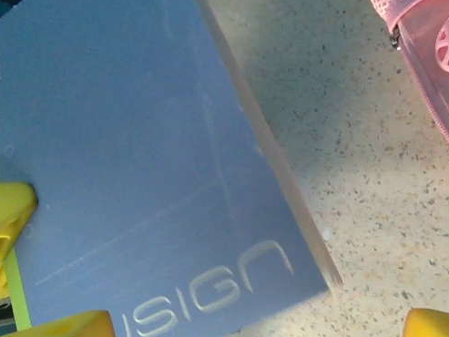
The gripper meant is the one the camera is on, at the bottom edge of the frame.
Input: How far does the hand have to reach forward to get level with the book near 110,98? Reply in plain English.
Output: About 3.9 inches along the axis.
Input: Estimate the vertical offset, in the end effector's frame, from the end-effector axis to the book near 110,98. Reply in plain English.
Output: I'd say 1.6 inches up.
